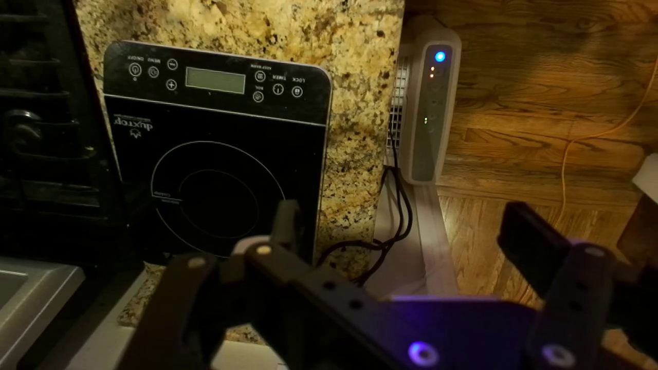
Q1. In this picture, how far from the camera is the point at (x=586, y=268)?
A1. Around 4.2 inches

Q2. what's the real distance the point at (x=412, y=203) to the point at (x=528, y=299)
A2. Around 50.2 inches

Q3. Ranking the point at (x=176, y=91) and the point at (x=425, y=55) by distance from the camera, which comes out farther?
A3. The point at (x=425, y=55)

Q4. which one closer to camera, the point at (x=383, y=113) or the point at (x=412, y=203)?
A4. The point at (x=383, y=113)

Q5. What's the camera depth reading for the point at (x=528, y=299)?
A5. Around 75.4 inches

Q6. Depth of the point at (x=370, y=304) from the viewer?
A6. Around 3.4 inches

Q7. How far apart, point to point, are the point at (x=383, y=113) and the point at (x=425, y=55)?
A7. Around 18.9 inches

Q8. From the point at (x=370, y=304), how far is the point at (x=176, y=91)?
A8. Around 18.4 inches

